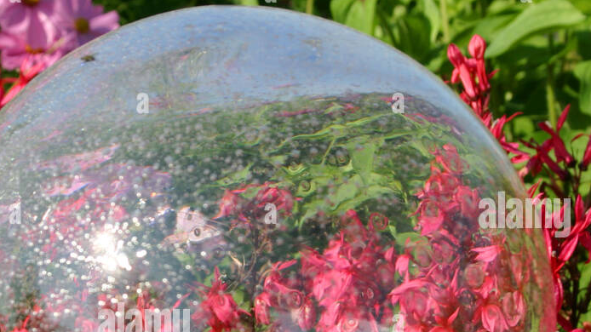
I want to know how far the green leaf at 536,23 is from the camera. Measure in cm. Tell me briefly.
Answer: Roughly 91.1 centimeters from the viewpoint.
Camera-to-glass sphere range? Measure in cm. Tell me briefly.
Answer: Looks like 49.2 centimeters.
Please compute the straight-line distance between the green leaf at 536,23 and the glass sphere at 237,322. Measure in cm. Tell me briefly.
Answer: They're about 48.7 centimeters apart.
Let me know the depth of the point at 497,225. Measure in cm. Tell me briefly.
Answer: The depth is 51.1 centimeters.
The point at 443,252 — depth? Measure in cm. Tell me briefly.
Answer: The camera is 50.1 centimeters from the point at 443,252.
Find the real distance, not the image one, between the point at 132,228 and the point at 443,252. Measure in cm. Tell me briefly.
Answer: Close to 9.2 centimeters.
